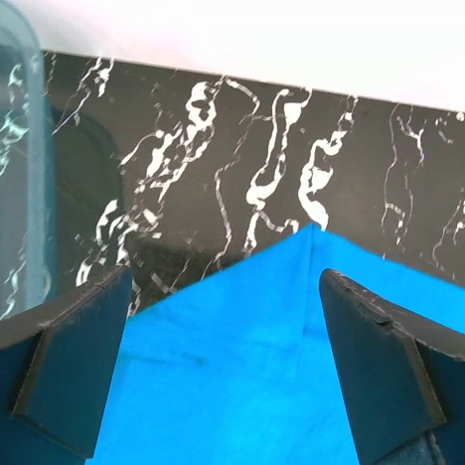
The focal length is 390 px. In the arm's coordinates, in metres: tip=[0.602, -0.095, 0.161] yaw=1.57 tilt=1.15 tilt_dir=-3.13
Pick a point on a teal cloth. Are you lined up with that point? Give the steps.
Teal cloth: at (225, 381)
Spot straight below the gripper: (233, 310)
Offset right in the picture: about -0.006 m
Offset up in the picture: about -0.048 m
Picture right, in the arm's axes = (cos(yaw), sin(yaw)) = (cos(1.57), sin(1.57)) = (0.001, 1.000)
Picture up, in the arm's axes = (-sin(yaw), cos(yaw)) = (-1.000, 0.001)
Move = offset right * picture right + offset up * picture up = -0.006 * (0.001, 1.000) + (-0.048) * (-1.000, 0.001) = (0.048, -0.006) m
Goal = tip + move = (0.602, -0.095) + (0.048, -0.006) = (0.650, -0.101) m
Distance to move = sqrt(0.048^2 + (-0.006)^2) = 0.048 m
Lined up (within 0.02 m)? 0.048 >= 0.02, so no
